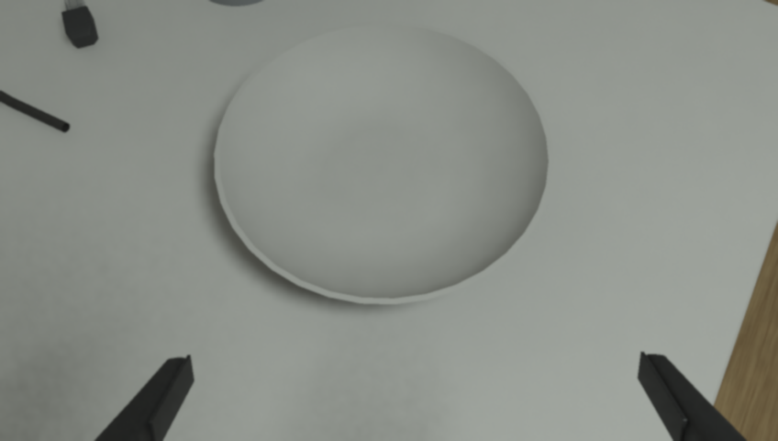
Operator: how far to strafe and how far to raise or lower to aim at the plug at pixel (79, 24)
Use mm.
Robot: left by 222 millimeters; up by 59 millimeters
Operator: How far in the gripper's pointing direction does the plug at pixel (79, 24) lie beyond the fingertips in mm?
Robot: 312 millimeters
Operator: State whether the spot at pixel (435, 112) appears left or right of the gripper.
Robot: right
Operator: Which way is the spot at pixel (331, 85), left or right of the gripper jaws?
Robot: left
